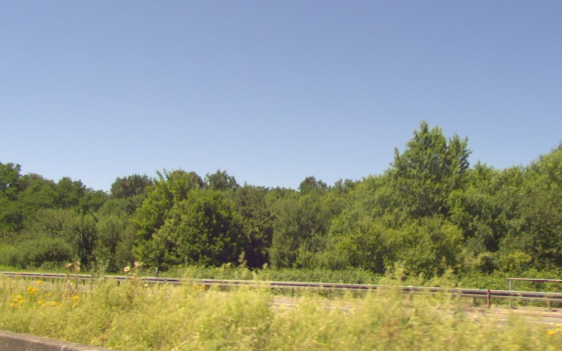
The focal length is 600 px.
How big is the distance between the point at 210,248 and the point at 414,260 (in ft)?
94.5

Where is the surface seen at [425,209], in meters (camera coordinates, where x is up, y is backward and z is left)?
(-2.50, -45.42, -10.82)

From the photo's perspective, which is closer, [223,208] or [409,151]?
[409,151]

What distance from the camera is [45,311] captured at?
26.4 feet

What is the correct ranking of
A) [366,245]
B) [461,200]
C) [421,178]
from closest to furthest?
[366,245] → [461,200] → [421,178]

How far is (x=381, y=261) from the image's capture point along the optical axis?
32.9 metres

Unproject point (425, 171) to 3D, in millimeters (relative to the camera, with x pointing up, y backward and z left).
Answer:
(268, -46754, -11114)

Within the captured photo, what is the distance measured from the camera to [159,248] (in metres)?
56.9

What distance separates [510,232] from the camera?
3945 cm

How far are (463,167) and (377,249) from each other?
18.8m

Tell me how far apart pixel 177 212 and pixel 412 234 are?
30.0 meters

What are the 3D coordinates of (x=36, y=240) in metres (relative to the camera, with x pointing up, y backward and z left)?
(-8.29, -77.95, 32.25)

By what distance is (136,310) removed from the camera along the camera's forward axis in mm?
7646

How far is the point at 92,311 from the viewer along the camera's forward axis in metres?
7.36

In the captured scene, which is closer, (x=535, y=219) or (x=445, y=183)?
(x=535, y=219)

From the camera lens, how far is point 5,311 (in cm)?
814

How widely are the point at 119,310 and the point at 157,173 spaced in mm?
56180

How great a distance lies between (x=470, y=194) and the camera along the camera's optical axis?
4249cm

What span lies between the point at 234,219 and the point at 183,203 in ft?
27.1

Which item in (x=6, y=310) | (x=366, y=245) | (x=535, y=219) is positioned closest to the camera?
(x=6, y=310)

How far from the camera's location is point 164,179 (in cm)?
6259

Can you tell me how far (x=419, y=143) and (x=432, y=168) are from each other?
8.96 ft

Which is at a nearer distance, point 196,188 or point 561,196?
point 561,196
